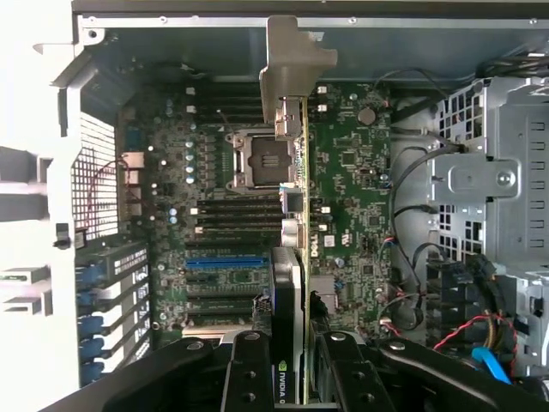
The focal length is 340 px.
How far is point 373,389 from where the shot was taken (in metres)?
0.08

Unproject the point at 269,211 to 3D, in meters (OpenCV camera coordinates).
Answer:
(-0.005, 0.002, 0.393)

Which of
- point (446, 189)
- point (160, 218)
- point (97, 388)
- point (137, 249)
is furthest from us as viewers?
point (160, 218)

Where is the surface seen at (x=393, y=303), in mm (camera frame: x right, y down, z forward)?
(143, 112, 404)

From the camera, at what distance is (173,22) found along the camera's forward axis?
0.795 feet

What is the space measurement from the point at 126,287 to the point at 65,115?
165mm

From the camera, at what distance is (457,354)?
1.024ft

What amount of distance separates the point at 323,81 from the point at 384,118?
0.08 meters

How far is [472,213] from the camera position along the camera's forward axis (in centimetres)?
34.4

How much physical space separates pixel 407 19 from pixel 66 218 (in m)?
0.29

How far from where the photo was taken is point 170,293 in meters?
0.40

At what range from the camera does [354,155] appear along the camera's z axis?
0.40 m

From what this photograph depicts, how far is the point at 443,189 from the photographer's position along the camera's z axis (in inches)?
12.66

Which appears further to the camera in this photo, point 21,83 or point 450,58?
point 21,83

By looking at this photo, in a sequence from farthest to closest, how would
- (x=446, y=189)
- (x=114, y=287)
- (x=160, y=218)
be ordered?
(x=160, y=218), (x=446, y=189), (x=114, y=287)

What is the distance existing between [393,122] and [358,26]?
0.602 feet

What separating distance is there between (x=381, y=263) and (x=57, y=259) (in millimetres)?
329

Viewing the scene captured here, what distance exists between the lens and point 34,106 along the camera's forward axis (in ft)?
1.32

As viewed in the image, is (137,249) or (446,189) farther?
(137,249)

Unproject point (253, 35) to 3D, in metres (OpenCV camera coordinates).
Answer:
(-0.017, -0.146, 0.281)

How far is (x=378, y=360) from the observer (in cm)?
9.8

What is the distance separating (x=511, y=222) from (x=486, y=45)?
0.17 metres

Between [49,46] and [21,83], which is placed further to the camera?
[21,83]
